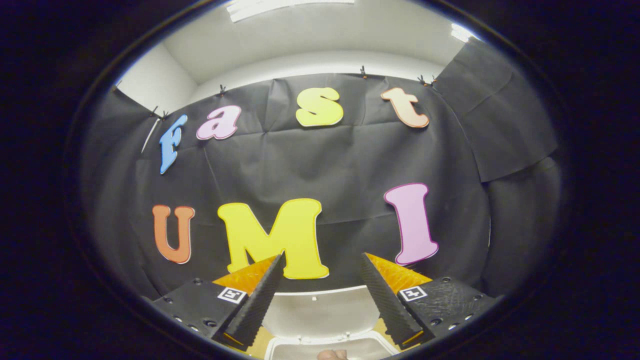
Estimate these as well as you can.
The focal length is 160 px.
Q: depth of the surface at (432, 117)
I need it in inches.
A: Approximately 20.1in.
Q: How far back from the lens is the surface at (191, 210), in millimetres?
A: The surface at (191, 210) sits about 442mm away.
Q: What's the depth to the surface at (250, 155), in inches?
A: 19.8in.
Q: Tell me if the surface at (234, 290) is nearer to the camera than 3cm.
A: no
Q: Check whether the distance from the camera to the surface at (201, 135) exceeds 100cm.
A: no
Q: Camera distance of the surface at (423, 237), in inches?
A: Its depth is about 15.6in.
